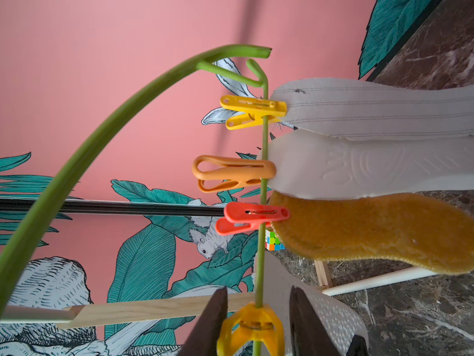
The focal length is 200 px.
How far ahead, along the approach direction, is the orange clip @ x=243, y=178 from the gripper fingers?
roughly 58 mm
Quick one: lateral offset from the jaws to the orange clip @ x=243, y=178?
9 mm to the left
